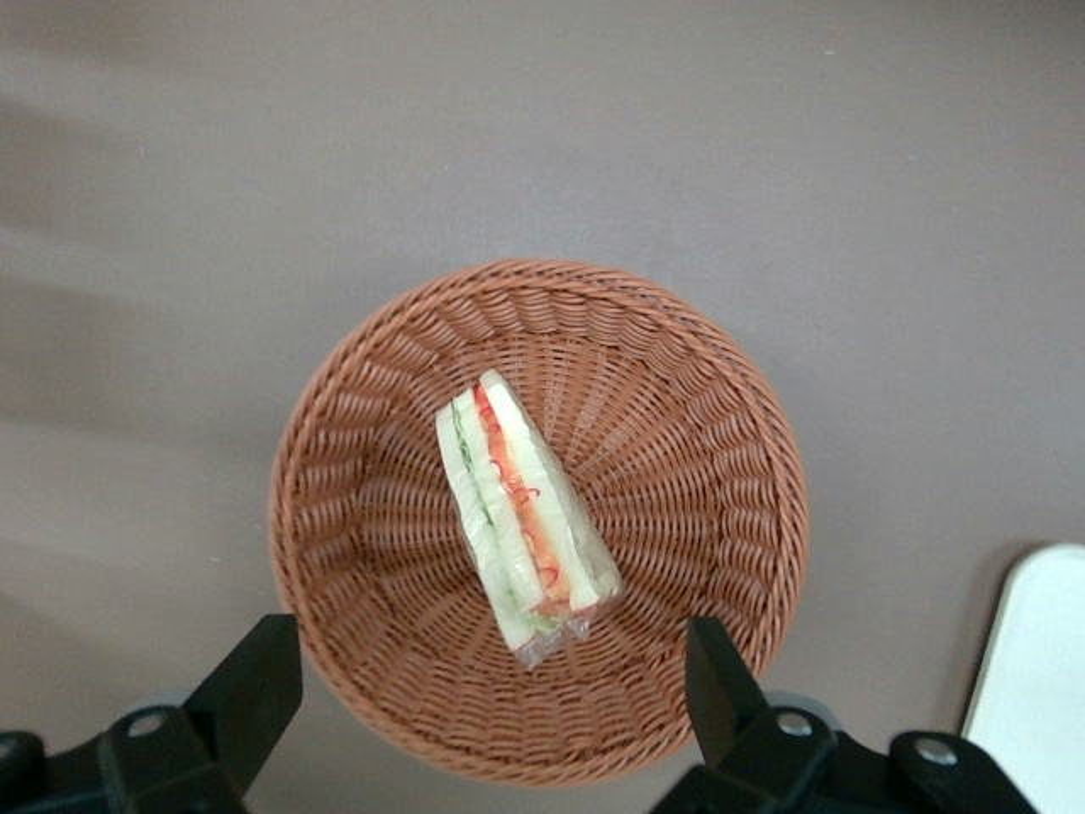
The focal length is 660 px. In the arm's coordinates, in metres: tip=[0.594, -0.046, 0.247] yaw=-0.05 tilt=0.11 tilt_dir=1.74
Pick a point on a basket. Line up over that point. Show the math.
Basket: at (662, 419)
Where the gripper would land: (526, 508)
Error right in the picture: about 0.076 m
Error up in the picture: about 0.036 m
Picture right, in the arm's axes = (cos(yaw), sin(yaw)) = (cos(-0.05), sin(-0.05)) = (0.999, -0.050)
Picture up, in the arm's axes = (-sin(yaw), cos(yaw)) = (0.050, 0.999)
Move = error right * picture right + error up * picture up = 0.076 * (0.999, -0.050) + 0.036 * (0.050, 0.999) = (0.078, 0.032) m
New position = tip + move = (0.594, -0.046) + (0.078, 0.032) = (0.672, -0.014) m
Length of the move = sqrt(0.078^2 + 0.032^2) = 0.084 m
Already lined up (within 0.02 m)? 0.084 >= 0.02, so no
